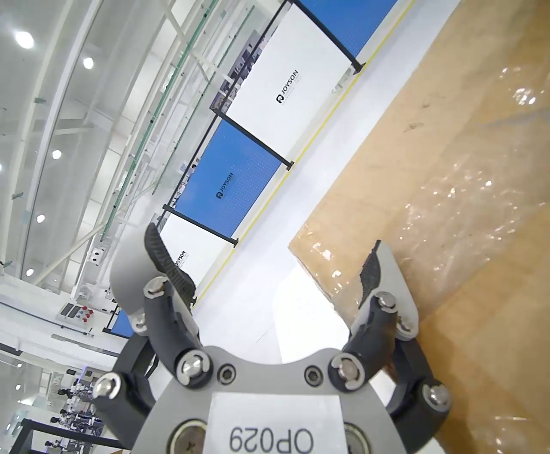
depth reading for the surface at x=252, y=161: 9.0 feet
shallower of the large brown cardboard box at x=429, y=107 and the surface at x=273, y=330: the large brown cardboard box at x=429, y=107
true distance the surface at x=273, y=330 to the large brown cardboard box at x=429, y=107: 5.2 feet
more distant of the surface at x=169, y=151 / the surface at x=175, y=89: the surface at x=169, y=151
